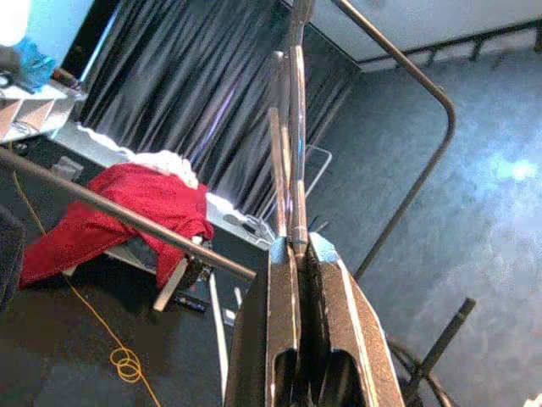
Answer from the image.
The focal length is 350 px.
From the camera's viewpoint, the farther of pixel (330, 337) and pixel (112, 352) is pixel (112, 352).
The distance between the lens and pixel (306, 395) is 7.1 cm.
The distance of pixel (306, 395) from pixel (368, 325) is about 2.0 cm.
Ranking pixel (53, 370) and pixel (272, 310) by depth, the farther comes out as pixel (53, 370).
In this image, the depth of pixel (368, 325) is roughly 7.1 cm.
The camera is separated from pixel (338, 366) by 6.5 cm.
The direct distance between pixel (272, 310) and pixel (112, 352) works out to 136.2 cm.
